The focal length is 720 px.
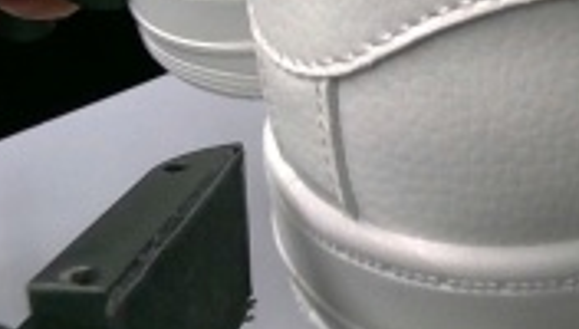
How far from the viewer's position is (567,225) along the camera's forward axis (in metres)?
0.105

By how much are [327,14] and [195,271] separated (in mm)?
42

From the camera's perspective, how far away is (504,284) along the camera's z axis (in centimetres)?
11.1

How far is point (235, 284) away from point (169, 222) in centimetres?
1.8

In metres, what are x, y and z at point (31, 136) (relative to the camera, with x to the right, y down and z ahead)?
(-0.193, -0.022, 0.596)

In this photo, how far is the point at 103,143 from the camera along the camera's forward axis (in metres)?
0.563

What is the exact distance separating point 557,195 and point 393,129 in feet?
0.087

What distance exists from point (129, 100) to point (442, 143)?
52.0 centimetres

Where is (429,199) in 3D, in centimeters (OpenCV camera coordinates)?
(2.2, 0.5, 10.9)

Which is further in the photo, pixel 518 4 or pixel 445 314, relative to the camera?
pixel 445 314

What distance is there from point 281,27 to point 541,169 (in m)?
0.046

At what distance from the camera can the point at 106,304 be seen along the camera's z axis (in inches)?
2.76

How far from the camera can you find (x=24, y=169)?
0.563 m

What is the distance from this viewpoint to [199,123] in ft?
1.803

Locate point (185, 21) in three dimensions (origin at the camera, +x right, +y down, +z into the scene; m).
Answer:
(-0.025, -0.036, 0.188)

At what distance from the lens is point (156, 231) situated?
0.261 ft

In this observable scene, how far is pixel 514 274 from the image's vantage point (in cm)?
10.9

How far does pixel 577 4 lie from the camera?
91 millimetres
